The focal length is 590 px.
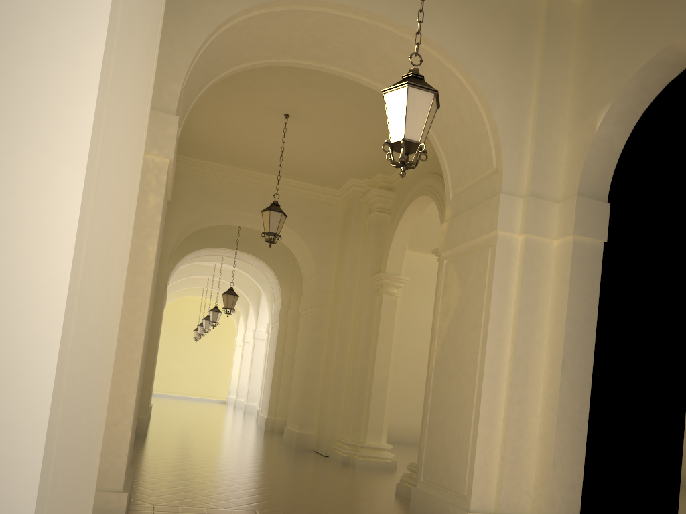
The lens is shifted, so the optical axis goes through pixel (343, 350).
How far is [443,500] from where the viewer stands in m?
6.98

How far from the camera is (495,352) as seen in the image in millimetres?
6582

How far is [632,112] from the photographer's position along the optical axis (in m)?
6.24

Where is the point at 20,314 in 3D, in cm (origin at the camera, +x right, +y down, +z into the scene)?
(-63, -7, 115)

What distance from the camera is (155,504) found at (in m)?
6.84

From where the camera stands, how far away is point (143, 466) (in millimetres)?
9431

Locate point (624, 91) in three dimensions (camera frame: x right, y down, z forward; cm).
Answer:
(290, -267, 605)

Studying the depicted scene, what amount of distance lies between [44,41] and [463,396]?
20.2ft

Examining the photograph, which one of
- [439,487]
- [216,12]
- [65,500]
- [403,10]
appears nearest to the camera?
[65,500]

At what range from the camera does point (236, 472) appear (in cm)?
985

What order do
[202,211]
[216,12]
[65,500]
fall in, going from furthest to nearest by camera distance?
[202,211]
[216,12]
[65,500]

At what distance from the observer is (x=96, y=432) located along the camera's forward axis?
218 cm

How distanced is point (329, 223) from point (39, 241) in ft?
46.3

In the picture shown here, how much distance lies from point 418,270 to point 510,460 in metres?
14.7

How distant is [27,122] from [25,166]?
0.09 meters

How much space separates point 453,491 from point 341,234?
366 inches

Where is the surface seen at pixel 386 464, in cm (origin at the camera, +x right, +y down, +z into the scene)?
(95, 246, 1267)

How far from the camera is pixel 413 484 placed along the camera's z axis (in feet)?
30.5

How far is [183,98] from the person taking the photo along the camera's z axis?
612 cm

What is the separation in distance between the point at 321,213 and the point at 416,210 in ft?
11.1

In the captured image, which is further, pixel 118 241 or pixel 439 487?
pixel 439 487

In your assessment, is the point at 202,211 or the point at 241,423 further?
the point at 241,423

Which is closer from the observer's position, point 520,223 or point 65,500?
point 65,500
